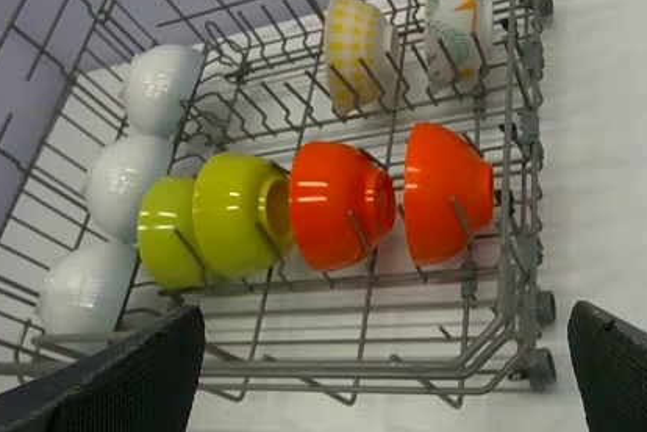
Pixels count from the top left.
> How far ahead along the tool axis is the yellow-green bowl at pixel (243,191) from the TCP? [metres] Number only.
0.258
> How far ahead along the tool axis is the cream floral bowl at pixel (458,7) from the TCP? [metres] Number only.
0.383
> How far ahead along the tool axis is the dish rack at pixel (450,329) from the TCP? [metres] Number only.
0.174
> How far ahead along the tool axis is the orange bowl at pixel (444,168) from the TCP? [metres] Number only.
0.227
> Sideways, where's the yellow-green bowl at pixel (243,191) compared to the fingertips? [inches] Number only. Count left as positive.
4.7
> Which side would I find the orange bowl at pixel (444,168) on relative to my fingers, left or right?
right
